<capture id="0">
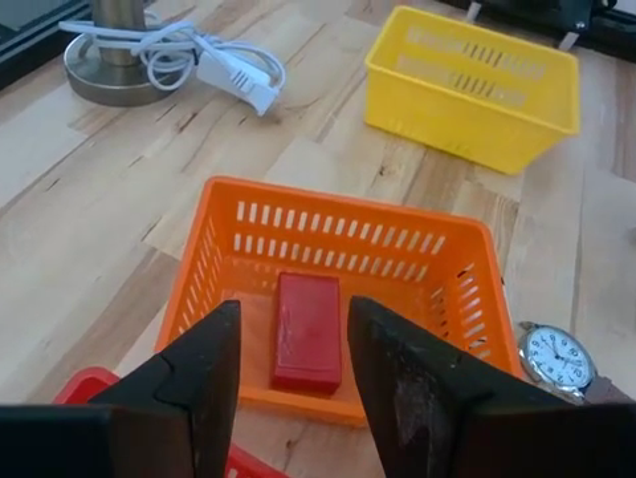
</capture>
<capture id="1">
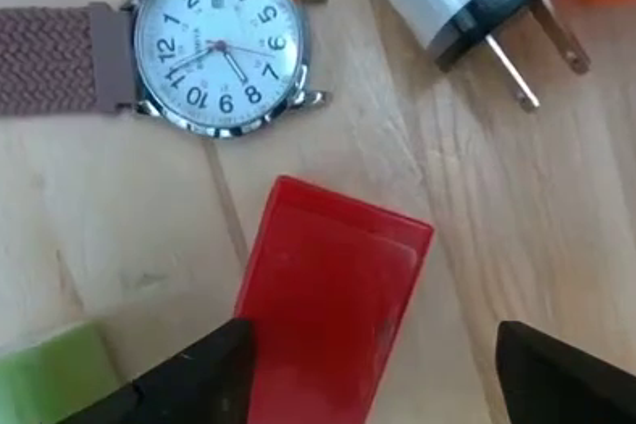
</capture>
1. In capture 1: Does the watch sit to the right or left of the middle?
Left.
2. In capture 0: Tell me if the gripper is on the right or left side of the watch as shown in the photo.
Left.
